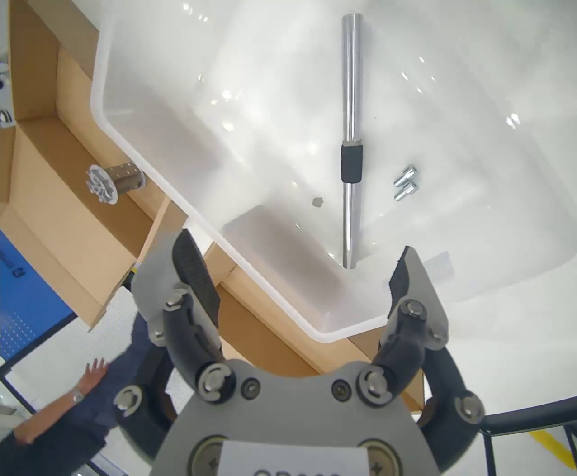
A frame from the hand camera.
From where the picture was taken, the white tray at (135, 147) is about 19.2 centimeters away.
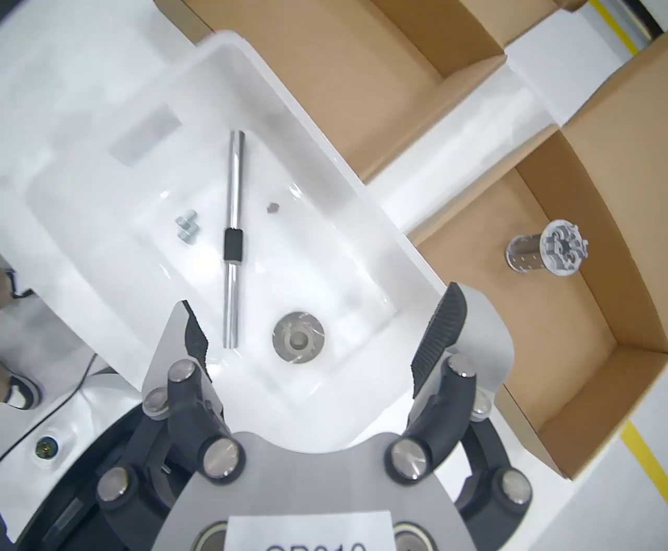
From where the picture was taken, the point at (433, 332) is about 9.4 centimeters away.
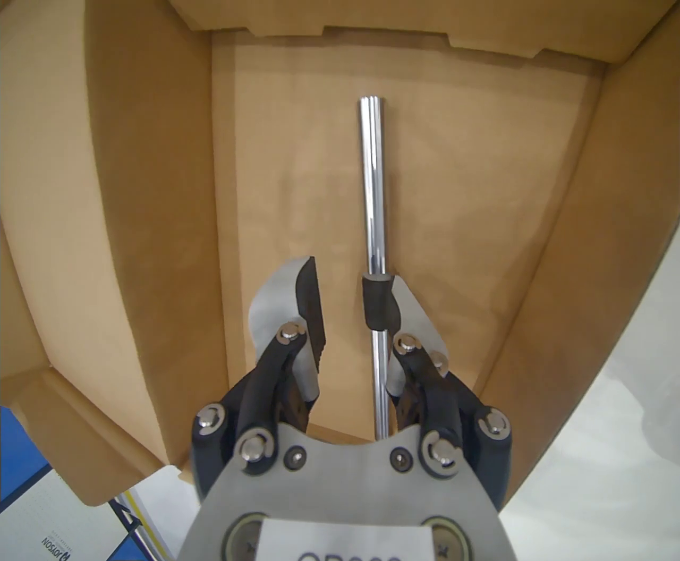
From where the picture was taken, the rod at (371, 201) is about 13.5 centimeters away.
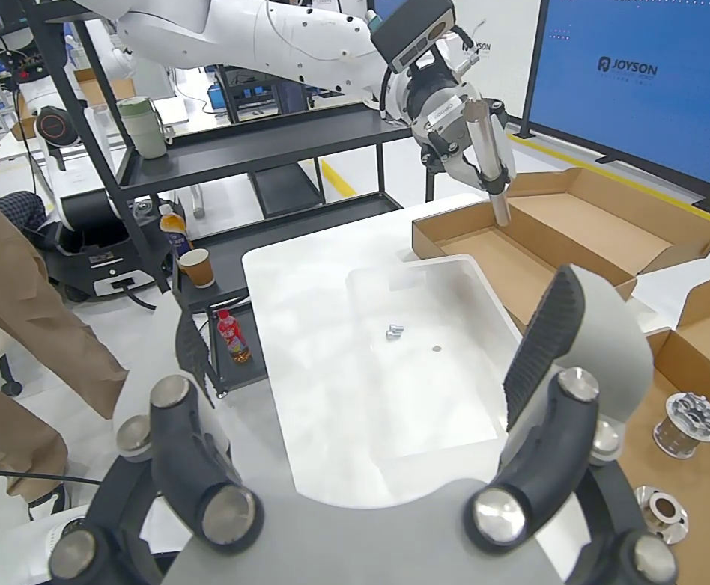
From where the picture was taken, the point at (215, 144) is about 102.9 centimeters away.
